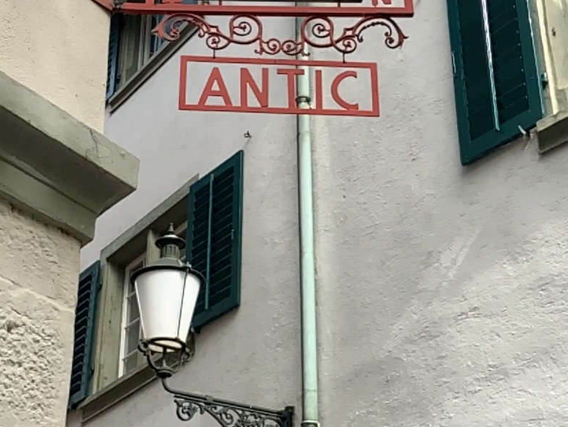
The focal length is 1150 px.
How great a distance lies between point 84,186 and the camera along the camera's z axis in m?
2.34

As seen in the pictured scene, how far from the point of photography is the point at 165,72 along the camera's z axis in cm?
256

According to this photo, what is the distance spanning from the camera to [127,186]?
240 centimetres

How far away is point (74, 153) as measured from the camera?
90.5 inches

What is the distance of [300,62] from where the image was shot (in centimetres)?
259

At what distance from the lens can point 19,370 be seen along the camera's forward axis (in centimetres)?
212

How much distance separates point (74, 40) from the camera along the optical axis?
2.49 m
